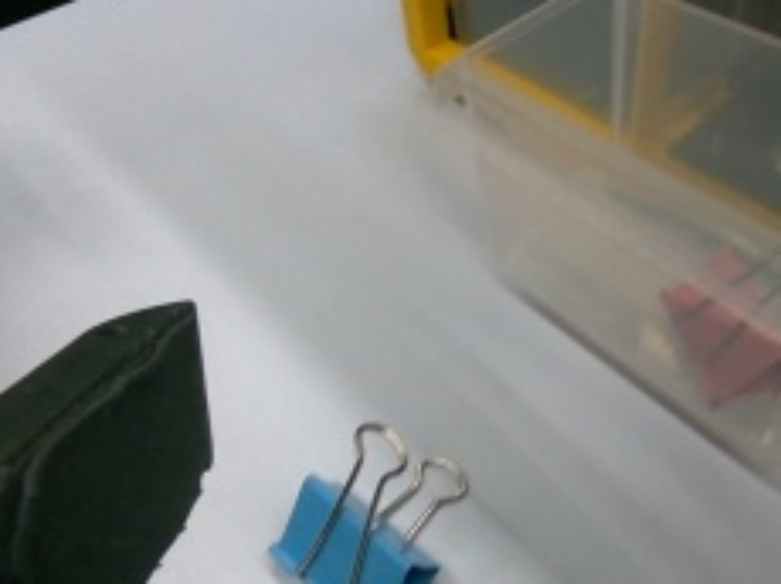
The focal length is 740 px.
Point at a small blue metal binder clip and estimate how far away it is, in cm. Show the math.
Position in the image: (368, 572)
Opposite edges: (310, 475), (432, 573)
Span in pixels = √((432 - 310)² + (573 - 475)²) = 156 px
Actual span ≈ 4.3 cm
Depth = focal length × actual span / span in pixels = 740 × 4.3 / 156 = 20.4 cm
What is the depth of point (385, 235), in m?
0.304
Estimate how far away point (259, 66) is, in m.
0.403
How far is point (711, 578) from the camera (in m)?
0.202
